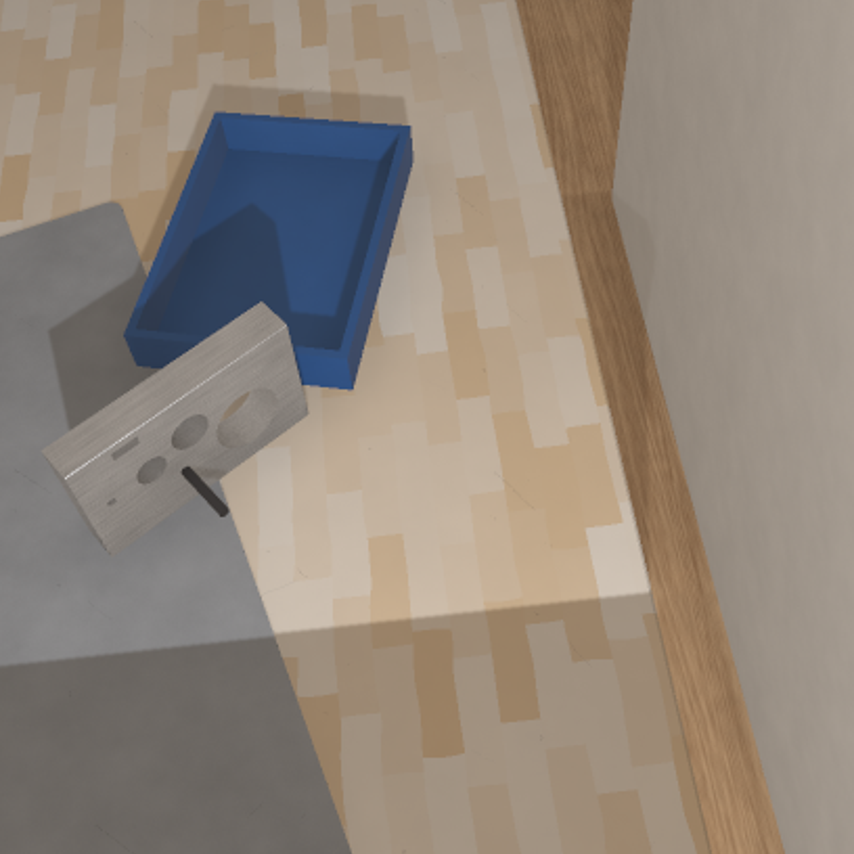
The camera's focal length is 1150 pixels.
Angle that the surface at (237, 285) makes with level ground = 0 degrees
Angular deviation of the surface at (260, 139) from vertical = 0 degrees
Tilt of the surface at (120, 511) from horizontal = 89 degrees
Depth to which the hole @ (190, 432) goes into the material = 0.02 metres
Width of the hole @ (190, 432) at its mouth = 0.03 metres
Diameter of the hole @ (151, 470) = 0.02 metres
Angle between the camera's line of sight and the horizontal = 55 degrees
